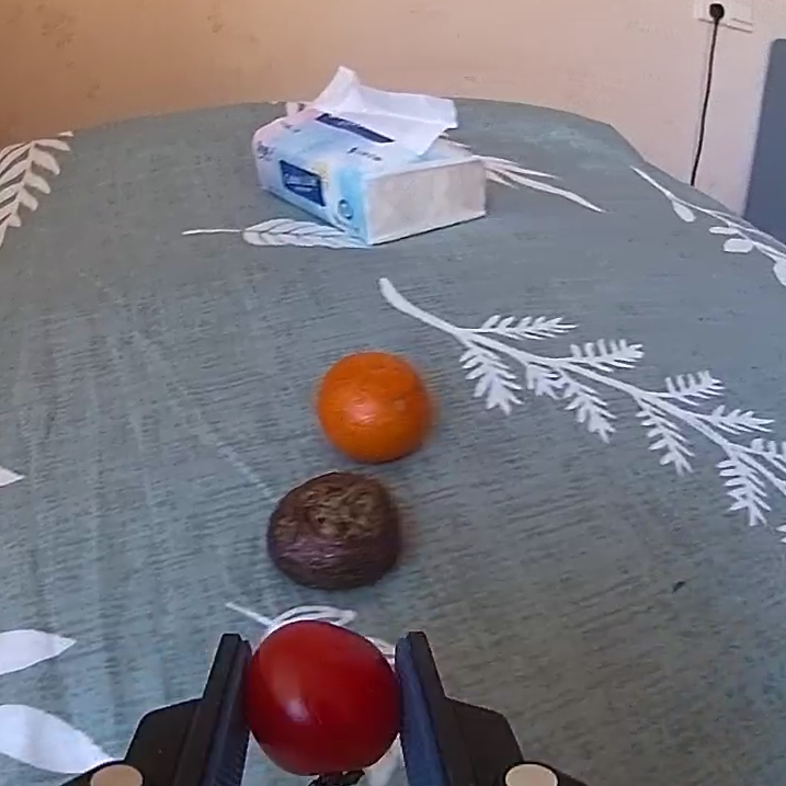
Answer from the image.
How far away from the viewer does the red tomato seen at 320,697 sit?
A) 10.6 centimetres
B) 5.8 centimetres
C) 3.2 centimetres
A
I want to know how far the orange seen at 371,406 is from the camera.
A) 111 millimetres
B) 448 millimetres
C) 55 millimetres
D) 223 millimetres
D
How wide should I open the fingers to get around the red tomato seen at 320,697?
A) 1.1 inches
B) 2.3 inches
A
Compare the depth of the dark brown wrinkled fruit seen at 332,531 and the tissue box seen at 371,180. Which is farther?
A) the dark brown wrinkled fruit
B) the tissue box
B
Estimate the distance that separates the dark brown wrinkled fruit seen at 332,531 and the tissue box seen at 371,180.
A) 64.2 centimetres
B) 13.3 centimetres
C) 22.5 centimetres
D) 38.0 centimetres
C
